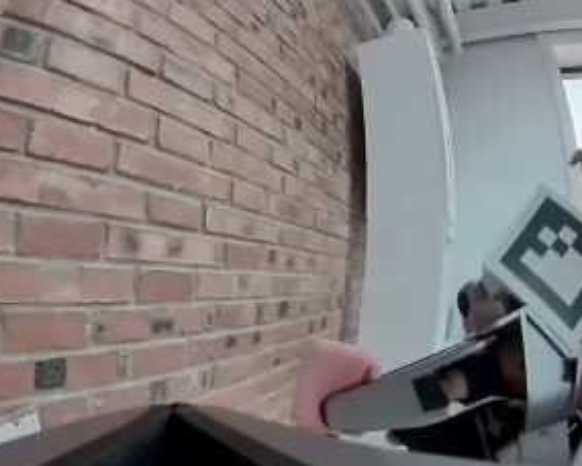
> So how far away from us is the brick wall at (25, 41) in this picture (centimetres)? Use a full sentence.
Relative to the camera, the brick wall at (25, 41) sits at a depth of 24.1 centimetres.
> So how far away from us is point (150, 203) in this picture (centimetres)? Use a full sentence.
Relative to the camera, point (150, 203) sits at a depth of 40.6 centimetres.
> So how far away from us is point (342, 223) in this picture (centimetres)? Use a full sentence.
Relative to the camera, point (342, 223) sits at a depth of 106.9 centimetres.
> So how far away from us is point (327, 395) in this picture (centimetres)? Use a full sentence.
Relative to the camera, point (327, 395) sits at a depth of 18.6 centimetres.
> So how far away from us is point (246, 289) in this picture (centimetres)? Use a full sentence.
Relative to the camera, point (246, 289) sits at a depth of 60.6 centimetres.
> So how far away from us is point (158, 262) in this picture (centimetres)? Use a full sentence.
Relative to the camera, point (158, 262) sits at a depth of 41.7 centimetres.
